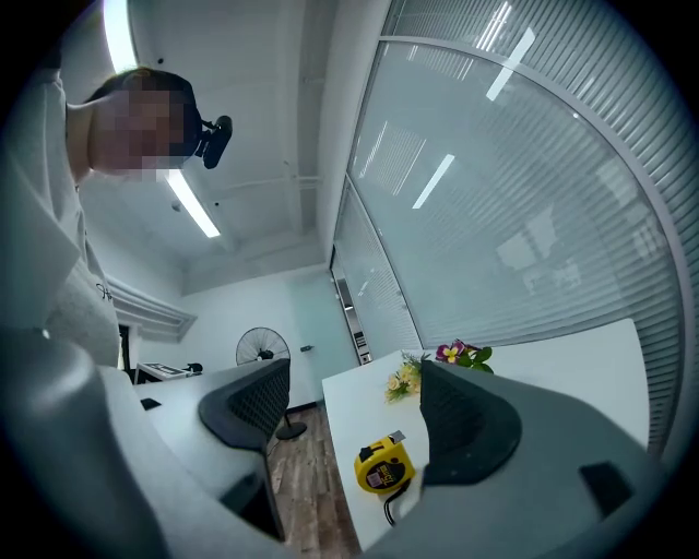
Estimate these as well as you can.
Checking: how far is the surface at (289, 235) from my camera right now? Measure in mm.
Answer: ~3301 mm
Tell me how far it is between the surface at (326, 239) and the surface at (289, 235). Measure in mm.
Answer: ~1044 mm
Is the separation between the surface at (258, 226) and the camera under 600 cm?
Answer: yep
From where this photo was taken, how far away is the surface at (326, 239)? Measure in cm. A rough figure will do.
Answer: ~277 cm
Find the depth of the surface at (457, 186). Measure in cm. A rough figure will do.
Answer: ~50 cm
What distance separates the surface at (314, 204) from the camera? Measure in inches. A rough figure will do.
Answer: ~115 in
